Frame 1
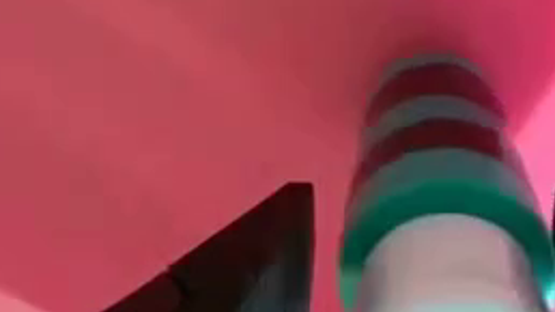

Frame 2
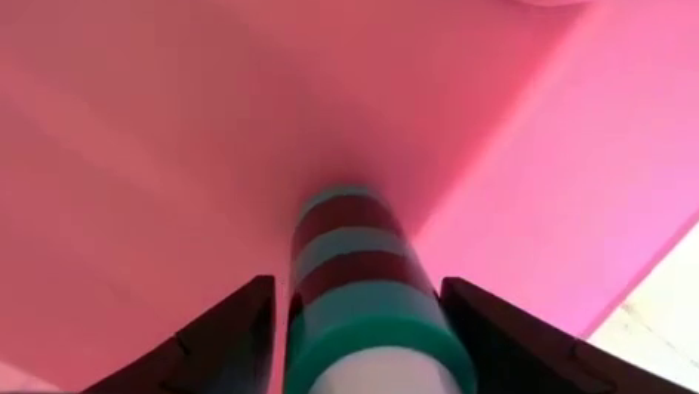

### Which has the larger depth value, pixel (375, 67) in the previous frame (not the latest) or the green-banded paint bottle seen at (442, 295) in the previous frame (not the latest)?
Pixel (375, 67) in the previous frame (not the latest) sits farther back.

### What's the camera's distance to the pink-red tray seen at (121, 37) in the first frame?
Its depth is about 17.8 cm.

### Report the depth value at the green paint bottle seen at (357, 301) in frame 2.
Depth: 8.0 cm.

